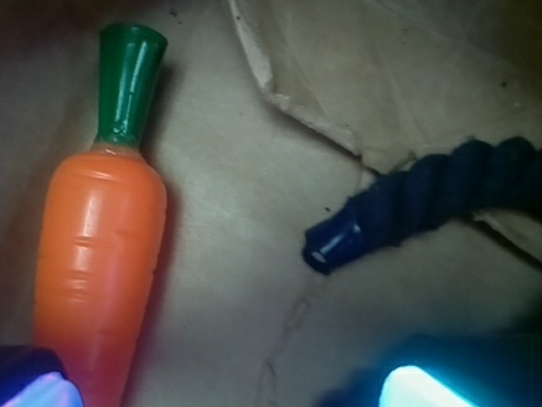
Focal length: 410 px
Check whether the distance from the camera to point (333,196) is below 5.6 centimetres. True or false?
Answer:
False
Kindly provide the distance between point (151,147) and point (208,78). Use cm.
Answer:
The distance is about 2.7 centimetres.
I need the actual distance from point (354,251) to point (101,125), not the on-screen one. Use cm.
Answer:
7.2 centimetres
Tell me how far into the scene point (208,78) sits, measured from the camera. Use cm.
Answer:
I'd say 12.3 centimetres.
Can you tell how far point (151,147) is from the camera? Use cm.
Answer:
Point (151,147) sits about 11.7 centimetres away.
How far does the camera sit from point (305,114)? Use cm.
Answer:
Point (305,114) sits about 11.0 centimetres away.
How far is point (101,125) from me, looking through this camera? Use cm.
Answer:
I'd estimate 10.0 centimetres.
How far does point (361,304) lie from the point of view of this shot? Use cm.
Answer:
Its depth is about 11.6 centimetres.
